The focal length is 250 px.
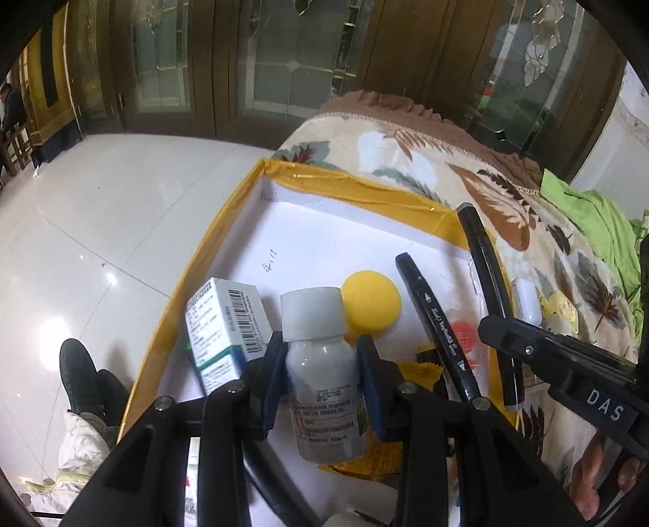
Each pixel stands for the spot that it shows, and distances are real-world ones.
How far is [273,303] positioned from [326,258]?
0.056 meters

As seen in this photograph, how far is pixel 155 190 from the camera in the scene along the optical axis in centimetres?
81.7

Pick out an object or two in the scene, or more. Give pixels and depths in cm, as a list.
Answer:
- yellow cap [371,300]: 14.8 cm
- yellow-rimmed white tray [357,191]: 20.1 cm
- white-capped bottle [321,365]: 9.4 cm

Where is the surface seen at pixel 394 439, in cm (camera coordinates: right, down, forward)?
(2.3, 5.2, 6.5)

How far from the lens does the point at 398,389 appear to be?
0.249 feet

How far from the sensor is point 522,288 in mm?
178

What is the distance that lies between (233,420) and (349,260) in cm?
15.5

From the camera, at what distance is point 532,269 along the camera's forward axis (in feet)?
0.790

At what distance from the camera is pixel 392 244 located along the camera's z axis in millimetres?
215

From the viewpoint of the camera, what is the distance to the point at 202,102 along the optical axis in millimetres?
895

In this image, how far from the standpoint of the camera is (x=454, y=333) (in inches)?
6.63

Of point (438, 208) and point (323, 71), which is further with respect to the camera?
point (323, 71)

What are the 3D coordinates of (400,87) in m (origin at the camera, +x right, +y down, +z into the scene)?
(0.276, -0.659, 0.669)

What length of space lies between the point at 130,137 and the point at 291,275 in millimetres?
1731

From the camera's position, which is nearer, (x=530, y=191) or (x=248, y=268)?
(x=248, y=268)

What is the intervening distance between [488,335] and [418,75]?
89.8cm

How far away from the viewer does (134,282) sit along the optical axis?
0.595 m

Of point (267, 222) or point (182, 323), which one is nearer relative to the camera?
point (182, 323)
